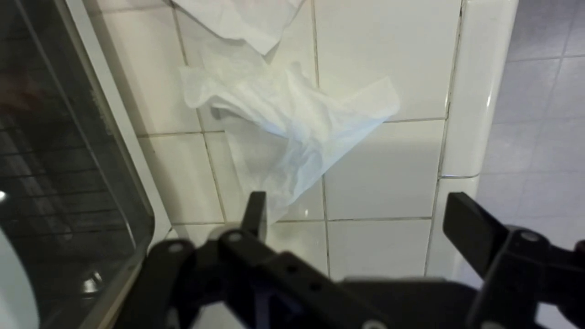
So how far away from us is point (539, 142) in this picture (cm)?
The camera is 93.3 centimetres from point (539, 142).
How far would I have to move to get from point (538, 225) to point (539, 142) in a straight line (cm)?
Straight line: 30.1 centimetres.
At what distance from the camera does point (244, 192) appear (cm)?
Looks like 36.7 centimetres.
